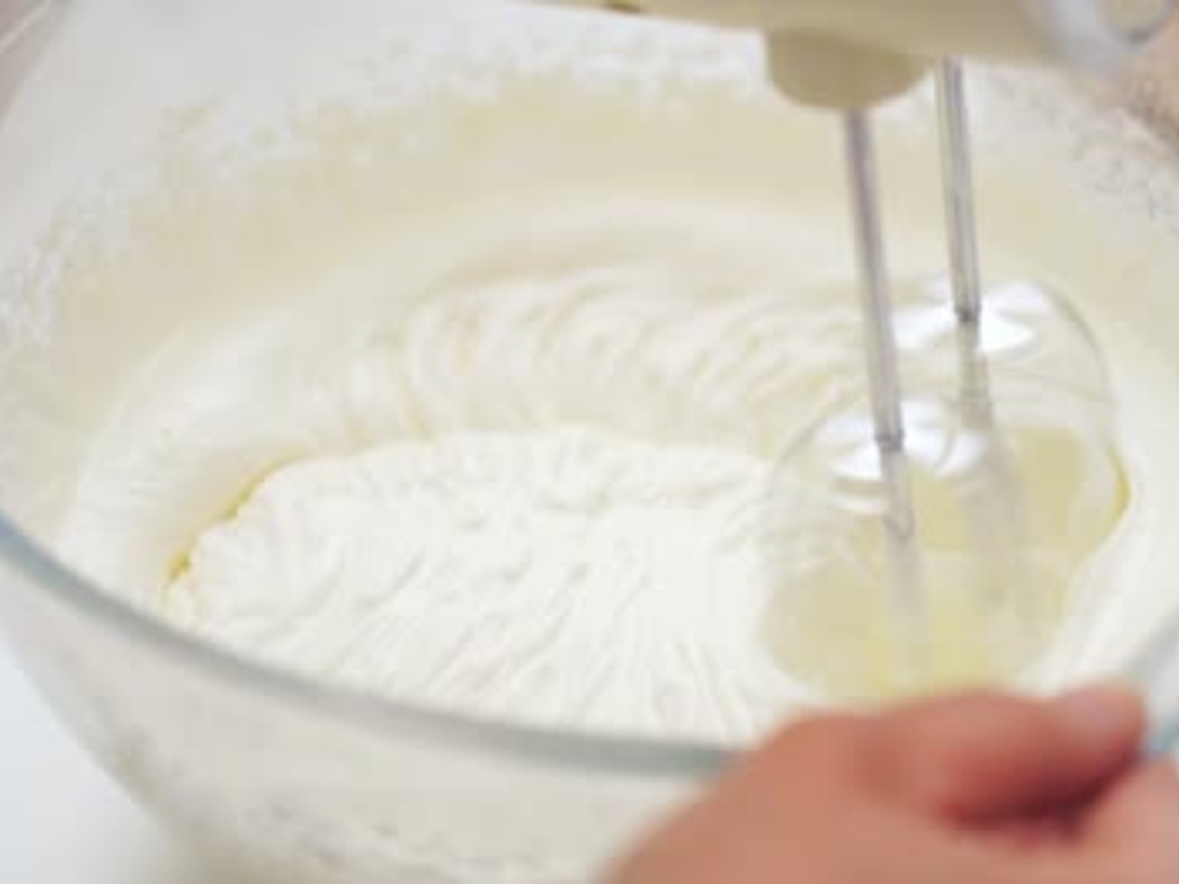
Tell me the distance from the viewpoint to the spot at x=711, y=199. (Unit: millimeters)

955 millimeters

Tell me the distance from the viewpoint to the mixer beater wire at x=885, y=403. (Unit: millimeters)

769 millimeters

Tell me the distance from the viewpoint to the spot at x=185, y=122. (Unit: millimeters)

932 millimeters

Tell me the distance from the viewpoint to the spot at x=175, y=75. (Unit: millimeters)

920 millimeters

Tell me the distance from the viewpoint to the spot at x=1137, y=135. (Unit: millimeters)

871 millimeters

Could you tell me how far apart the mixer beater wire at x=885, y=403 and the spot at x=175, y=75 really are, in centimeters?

26 centimeters

